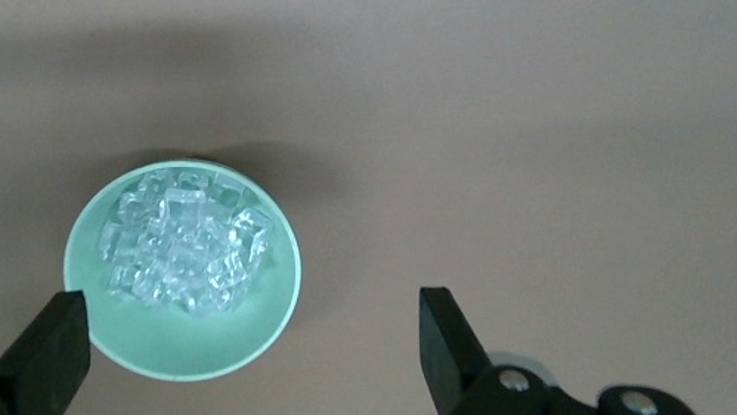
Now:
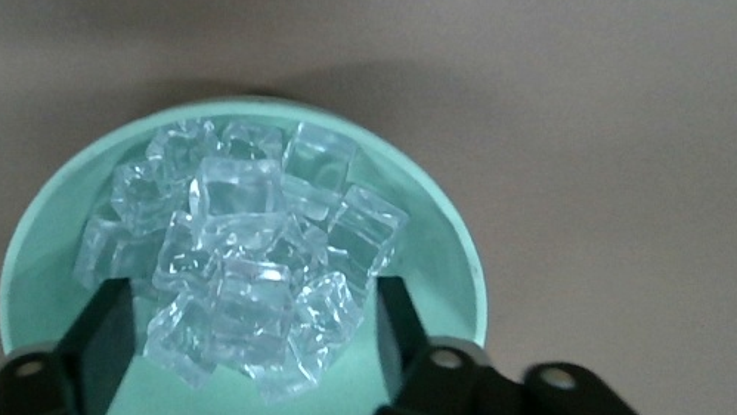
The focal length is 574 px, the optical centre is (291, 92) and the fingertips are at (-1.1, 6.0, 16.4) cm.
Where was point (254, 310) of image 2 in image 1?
[190, 268]
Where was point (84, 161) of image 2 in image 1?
[105, 192]
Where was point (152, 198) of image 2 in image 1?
[140, 210]
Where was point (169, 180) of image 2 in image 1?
[149, 201]
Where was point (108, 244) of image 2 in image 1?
[116, 235]
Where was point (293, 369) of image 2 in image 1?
[210, 303]
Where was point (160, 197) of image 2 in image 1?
[144, 209]
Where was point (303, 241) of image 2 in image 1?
[216, 232]
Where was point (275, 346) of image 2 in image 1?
[201, 289]
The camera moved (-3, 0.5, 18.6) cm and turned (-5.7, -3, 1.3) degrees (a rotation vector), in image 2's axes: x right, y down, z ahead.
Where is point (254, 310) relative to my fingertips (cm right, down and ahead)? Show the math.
Match in image 1: (190, 268)
Lens distortion: small
With the camera's turn undone = (190, 268) rotated by (5.7, 3, -1.3) degrees = (226, 208)
Shift in y = 208 - 310 = -102 px
Pixels from centre = 208 - 92 = 116 px
Depth = (focal length * move down - pixels from centre * move ahead) / shift = (574 * 0.5 - 116 * 18.6) / (-102) = (287 - 2157.6) / (-102) = -1870.6 / (-102) = 18.3 cm
Right of the camera = (x - centre x) * depth / focal length = (254 - 291) * 18.3 / 574 = -1.2 cm
Down from the camera = (y - centre y) * depth / focal length = (310 - 92) * 18.3 / 574 = 7.0 cm
Offset = (right, down, depth) - fingertips = (-1.2, 7.0, 18.3) - (-1.1, 6.0, 16.4) = (-0.1, 1.0, 1.9) cm
Would the fingertips close on that exact spot? no
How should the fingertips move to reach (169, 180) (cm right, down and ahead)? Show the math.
Match in image 1: (149, 201)
Lens distortion: small, but the shift is too small to rely on once the turn is undone
Estimated depth ≈ 17.5 cm
Right of the camera = (x - centre x) * depth / focal length = (169 - 291) * 17.5 / 574 = -3.7 cm
Down from the camera = (y - centre y) * depth / focal length = (180 - 92) * 17.5 / 574 = 2.7 cm
Offset = (right, down, depth) - fingertips = (-3.7, 2.7, 17.5) - (-1.1, 6.0, 16.4) = (-2.6, -3.3, 1.1) cm
Would the fingertips close on that exact spot? no
